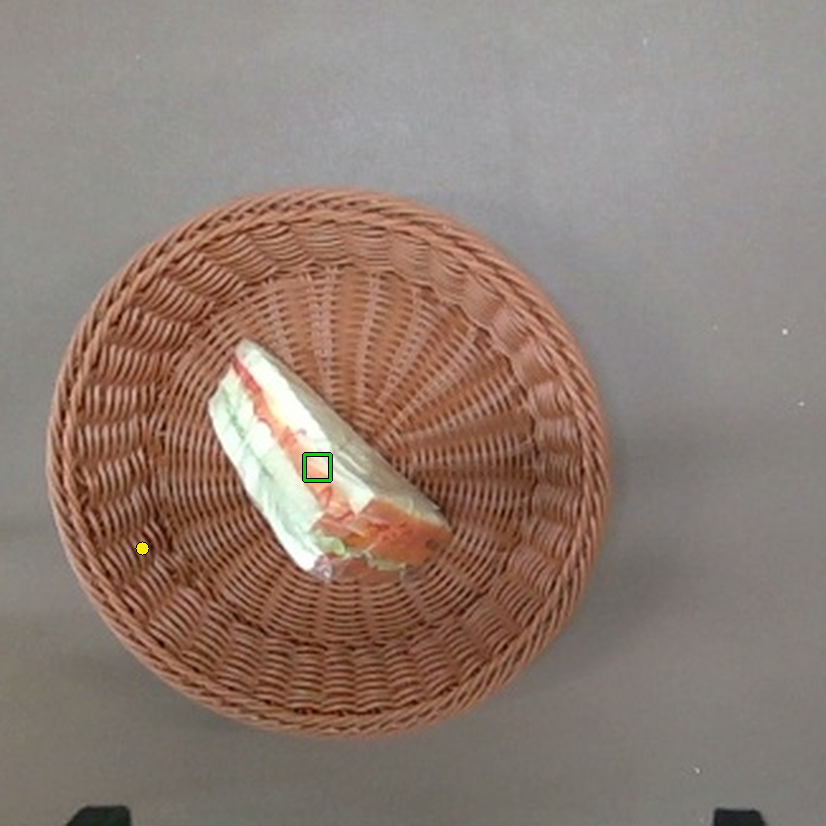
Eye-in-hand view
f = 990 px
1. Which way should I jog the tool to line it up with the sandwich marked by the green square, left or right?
Left.
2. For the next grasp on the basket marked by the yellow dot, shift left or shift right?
Left.
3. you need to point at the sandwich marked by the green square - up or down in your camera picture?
Up.
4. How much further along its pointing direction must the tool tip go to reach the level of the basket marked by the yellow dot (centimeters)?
Around 39.0 cm.
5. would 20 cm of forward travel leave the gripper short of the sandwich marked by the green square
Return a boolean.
True
